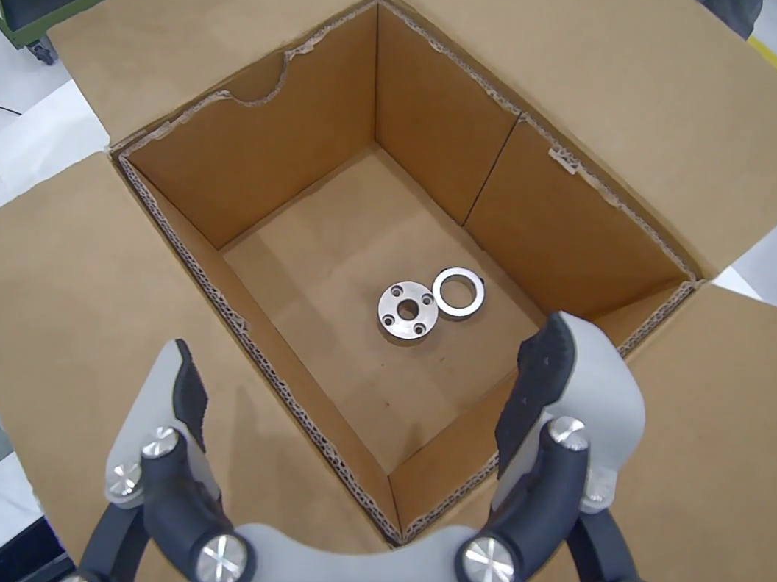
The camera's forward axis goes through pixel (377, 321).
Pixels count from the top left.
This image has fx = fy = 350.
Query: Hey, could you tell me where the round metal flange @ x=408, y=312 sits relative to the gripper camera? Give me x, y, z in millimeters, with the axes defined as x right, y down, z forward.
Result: (38, -10, 349)
